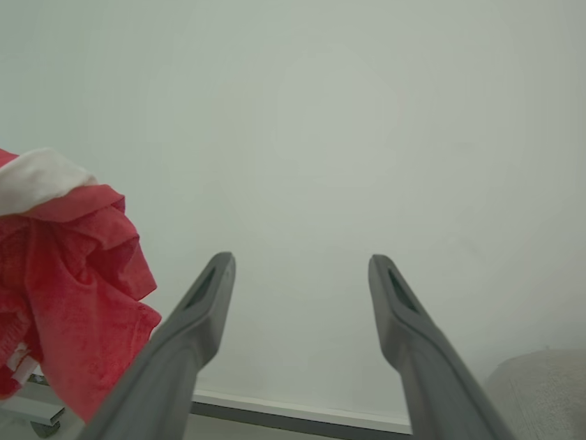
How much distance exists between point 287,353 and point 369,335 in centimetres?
17.9

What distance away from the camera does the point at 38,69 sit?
2.302 feet

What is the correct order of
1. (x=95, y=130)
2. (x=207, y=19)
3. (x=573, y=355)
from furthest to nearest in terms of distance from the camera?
(x=95, y=130) > (x=207, y=19) > (x=573, y=355)

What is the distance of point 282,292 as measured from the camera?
25.93 inches

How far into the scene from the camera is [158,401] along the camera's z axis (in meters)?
0.06

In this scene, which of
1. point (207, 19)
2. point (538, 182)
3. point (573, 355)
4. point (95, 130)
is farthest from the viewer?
point (95, 130)

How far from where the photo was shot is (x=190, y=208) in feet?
2.21

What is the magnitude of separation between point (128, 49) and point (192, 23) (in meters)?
0.14

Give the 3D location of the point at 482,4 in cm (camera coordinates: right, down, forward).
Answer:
(25.4, -29.0, 45.6)

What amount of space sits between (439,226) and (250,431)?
1.978 ft

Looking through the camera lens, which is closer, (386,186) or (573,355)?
(573,355)

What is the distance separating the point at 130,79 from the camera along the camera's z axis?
64.6 cm

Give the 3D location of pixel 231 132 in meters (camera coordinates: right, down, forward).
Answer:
(-0.109, -0.153, 0.612)

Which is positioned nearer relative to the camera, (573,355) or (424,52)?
(573,355)

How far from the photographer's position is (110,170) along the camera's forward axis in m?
0.71

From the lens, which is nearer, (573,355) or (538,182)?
(573,355)

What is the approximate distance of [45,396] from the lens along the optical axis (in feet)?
2.83

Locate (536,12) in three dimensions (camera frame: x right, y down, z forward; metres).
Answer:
(0.320, -0.274, 0.439)

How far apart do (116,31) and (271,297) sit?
561 millimetres

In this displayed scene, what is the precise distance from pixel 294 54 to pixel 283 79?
0.133ft

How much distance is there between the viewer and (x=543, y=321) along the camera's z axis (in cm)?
52.5

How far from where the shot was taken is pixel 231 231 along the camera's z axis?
0.66 m

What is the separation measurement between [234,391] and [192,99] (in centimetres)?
62.0
